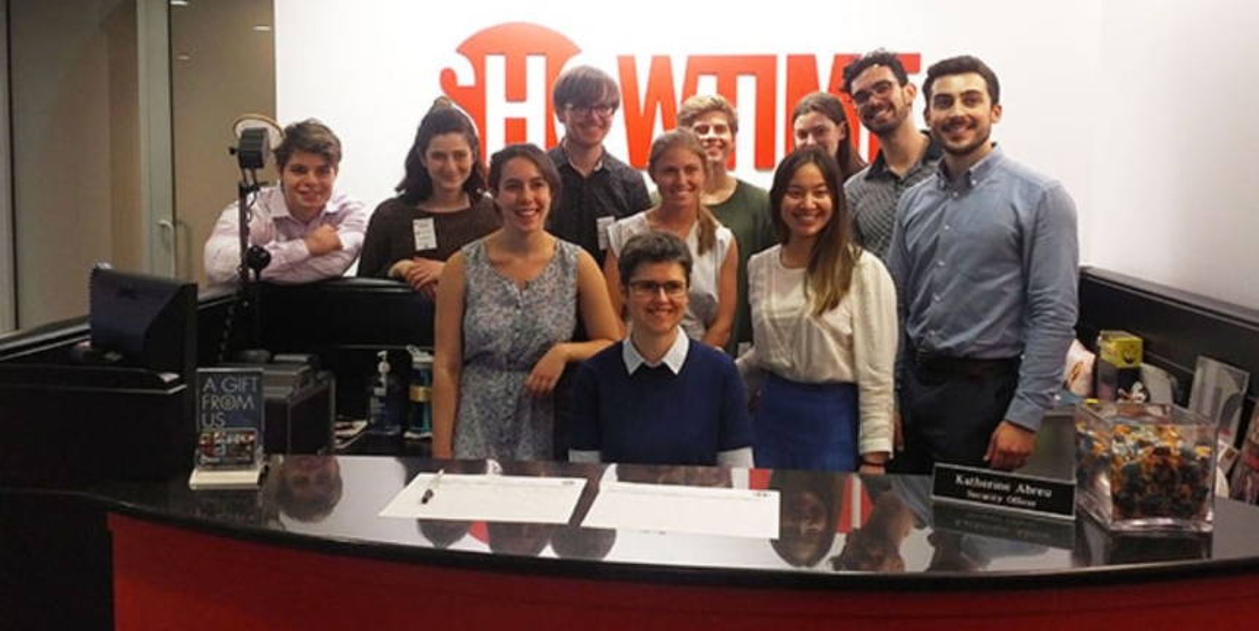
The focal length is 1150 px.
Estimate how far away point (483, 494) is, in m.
1.710
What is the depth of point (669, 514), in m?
1.663
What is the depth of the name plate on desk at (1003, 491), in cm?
168.3
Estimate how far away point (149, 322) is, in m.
1.881
